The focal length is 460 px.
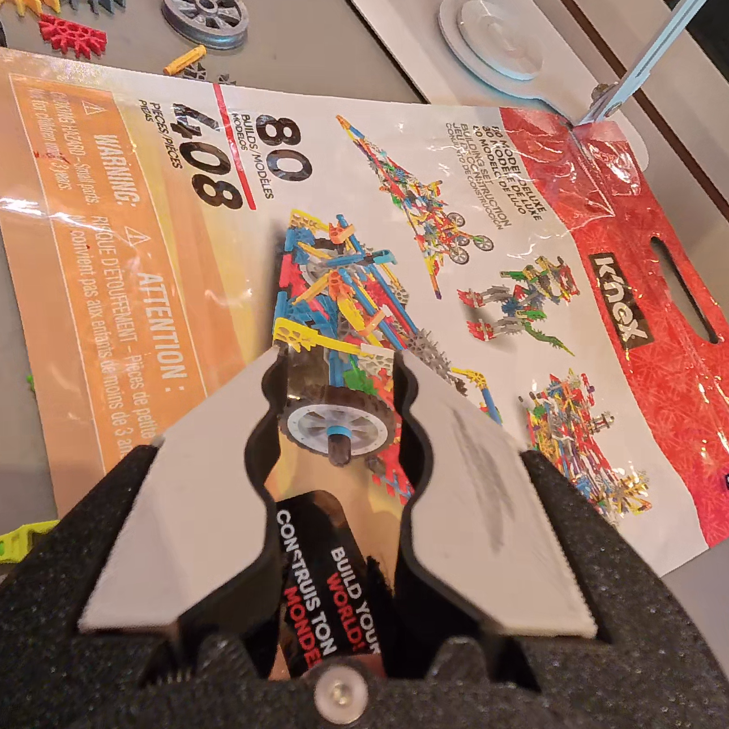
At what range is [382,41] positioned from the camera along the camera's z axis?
0.27 m

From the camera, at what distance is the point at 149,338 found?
13.5 cm

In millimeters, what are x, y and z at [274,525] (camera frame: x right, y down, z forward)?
(-15, 28, 74)

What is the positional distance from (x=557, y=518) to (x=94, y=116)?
19.2 centimetres

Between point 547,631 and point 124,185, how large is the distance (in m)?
0.17

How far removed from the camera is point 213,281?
0.522 feet

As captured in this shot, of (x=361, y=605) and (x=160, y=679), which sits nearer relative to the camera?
(x=160, y=679)

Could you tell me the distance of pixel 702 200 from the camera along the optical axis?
1.167 feet

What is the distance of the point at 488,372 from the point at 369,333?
0.06 metres

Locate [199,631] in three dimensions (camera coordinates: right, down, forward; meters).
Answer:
(-0.023, 0.037, 0.059)

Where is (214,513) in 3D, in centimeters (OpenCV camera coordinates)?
(-2.6, 2.6, 7.6)

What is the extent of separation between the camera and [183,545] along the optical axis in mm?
69

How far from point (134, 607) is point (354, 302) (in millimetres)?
143

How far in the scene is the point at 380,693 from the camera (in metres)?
0.05

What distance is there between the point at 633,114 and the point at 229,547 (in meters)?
0.43

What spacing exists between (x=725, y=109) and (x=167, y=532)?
0.57m

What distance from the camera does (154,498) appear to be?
0.08 metres

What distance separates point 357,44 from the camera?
266 millimetres

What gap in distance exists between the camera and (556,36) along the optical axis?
356mm
